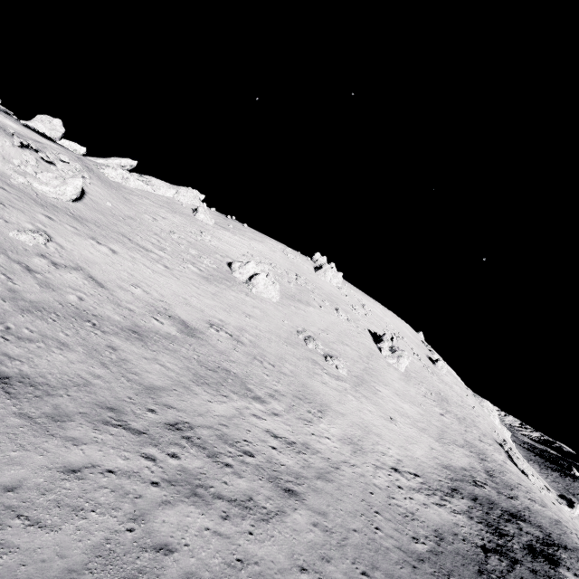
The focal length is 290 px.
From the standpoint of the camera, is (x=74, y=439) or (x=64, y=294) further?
(x=64, y=294)

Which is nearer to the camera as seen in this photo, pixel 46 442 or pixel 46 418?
pixel 46 442

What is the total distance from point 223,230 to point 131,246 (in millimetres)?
26027

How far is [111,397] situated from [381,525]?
13396mm

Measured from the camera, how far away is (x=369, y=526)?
13086mm

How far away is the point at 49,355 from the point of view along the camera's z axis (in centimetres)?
1122

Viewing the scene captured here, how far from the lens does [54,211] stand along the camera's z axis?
22609 mm

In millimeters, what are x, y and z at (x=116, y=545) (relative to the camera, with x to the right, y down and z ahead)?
(-4173, 6177, 6973)

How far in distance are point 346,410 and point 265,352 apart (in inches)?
320

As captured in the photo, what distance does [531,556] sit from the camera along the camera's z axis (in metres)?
17.8

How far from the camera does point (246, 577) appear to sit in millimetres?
7980

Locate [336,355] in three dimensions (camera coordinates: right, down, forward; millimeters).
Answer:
(5331, 7608, 33125)

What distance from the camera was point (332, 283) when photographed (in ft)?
200

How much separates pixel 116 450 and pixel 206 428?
4.11 metres

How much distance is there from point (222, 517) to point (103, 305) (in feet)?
41.5

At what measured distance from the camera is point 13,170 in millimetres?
22953

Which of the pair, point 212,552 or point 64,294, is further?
point 64,294

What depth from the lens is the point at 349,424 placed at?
21.9 m

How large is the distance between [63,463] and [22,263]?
12039mm

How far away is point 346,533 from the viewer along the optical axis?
38.9 ft

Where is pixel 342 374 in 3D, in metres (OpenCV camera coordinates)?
(5.42, 8.76, 29.67)

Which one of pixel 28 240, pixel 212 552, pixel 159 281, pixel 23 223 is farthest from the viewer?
pixel 159 281

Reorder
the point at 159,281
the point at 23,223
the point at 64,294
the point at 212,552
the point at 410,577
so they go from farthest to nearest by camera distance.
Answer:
1. the point at 159,281
2. the point at 23,223
3. the point at 64,294
4. the point at 410,577
5. the point at 212,552
